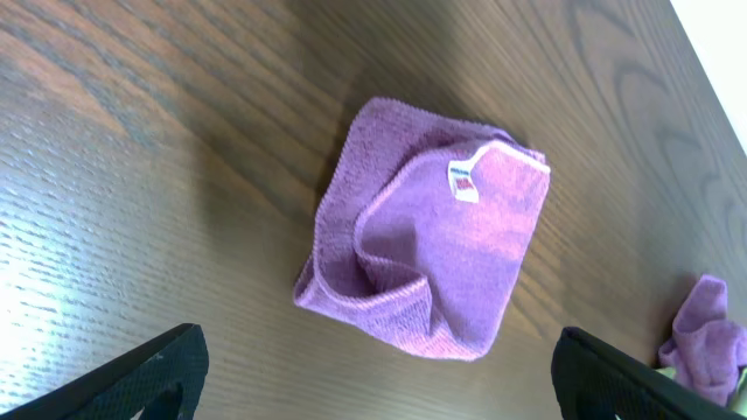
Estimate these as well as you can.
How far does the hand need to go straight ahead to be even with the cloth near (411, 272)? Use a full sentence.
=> The cloth near (411, 272) lies ahead of the gripper tips, along the gripper axis, by 9.2 centimetres.
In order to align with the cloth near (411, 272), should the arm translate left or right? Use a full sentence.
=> Horizontally, the cloth near (411, 272) is offset from the gripper to the right.
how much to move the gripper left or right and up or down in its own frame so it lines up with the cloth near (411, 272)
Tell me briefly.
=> You'd move 1.9 centimetres to the right and 4.3 centimetres down.
